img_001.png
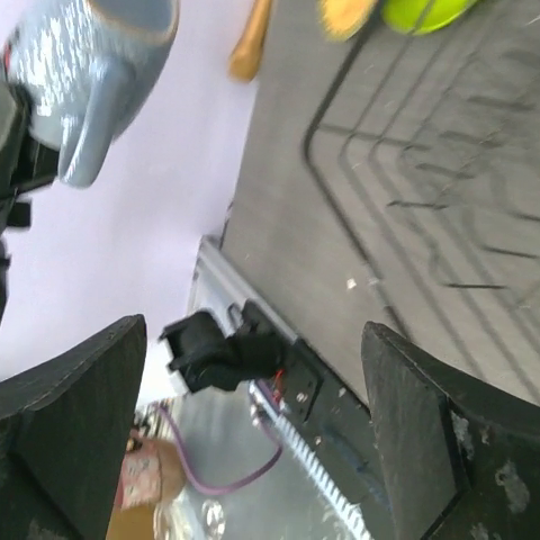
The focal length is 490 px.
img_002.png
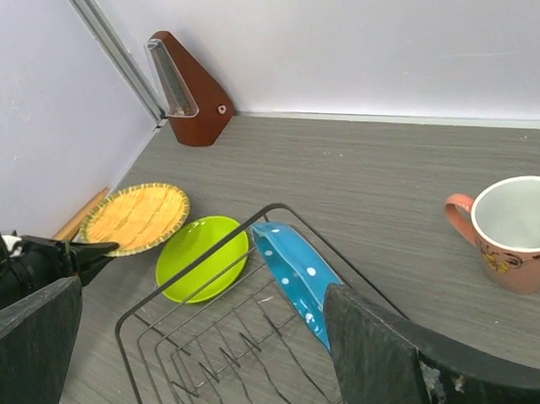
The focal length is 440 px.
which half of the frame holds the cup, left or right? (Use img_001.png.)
Left.
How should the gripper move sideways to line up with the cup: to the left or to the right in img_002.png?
Right.
